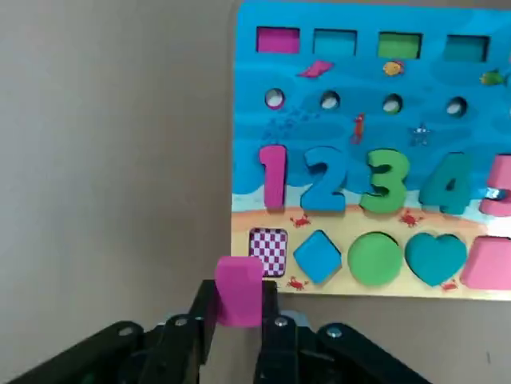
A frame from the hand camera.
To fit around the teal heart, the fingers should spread 3 centimetres.
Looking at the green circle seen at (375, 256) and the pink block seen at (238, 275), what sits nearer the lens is the pink block.
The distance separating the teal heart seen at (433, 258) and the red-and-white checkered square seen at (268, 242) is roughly 10 centimetres.
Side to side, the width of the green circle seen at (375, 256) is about 3 centimetres.
